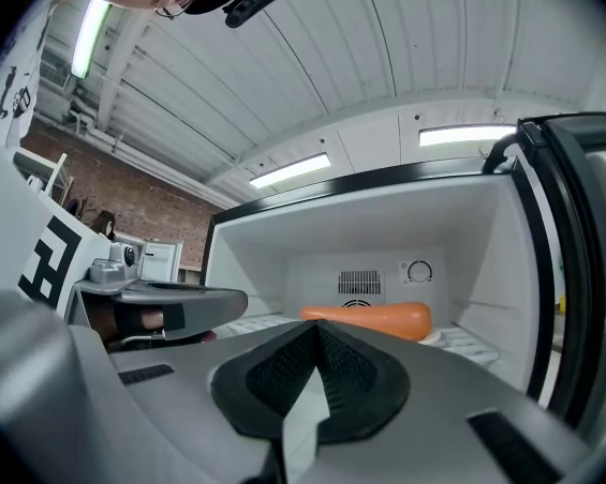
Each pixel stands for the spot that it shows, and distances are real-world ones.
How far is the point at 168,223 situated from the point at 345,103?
275.9 centimetres

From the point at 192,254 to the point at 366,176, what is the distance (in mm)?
2923

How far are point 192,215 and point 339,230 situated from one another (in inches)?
113.72

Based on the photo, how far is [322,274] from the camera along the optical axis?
0.347 metres

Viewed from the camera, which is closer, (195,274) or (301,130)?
(301,130)

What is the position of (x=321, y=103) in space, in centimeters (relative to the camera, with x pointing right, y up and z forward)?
(15.2, 136.1, 128.8)

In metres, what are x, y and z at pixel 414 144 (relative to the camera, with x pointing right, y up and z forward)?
(1.348, 1.222, 1.537)

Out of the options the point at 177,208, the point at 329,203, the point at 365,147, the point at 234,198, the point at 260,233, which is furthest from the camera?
the point at 234,198

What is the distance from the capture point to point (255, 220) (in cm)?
20.4

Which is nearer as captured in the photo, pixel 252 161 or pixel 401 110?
pixel 401 110

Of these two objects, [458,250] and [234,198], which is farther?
[234,198]

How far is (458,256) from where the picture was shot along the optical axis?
0.169 metres

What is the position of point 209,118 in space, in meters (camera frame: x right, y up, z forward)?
(-1.079, 1.386, 1.446)

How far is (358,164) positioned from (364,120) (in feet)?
2.864

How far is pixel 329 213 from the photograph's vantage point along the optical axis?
169 millimetres

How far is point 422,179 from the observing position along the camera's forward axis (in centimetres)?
11.0

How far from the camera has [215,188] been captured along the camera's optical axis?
8.566ft

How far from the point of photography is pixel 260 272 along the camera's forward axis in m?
0.312

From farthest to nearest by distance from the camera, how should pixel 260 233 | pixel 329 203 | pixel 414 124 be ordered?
1. pixel 414 124
2. pixel 260 233
3. pixel 329 203

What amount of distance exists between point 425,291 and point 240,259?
1.094ft

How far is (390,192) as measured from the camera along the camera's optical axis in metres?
0.123

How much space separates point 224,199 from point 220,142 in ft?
3.111

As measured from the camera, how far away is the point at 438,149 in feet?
4.928
